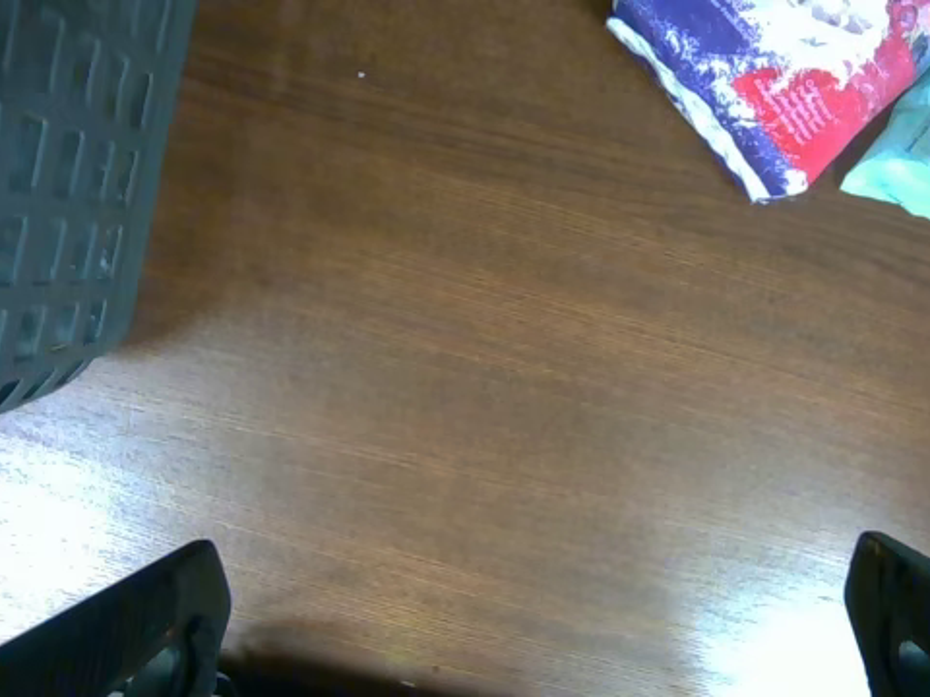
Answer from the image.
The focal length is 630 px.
1. left or right for the dark grey slatted basket at pixel (47, 74)
Left.
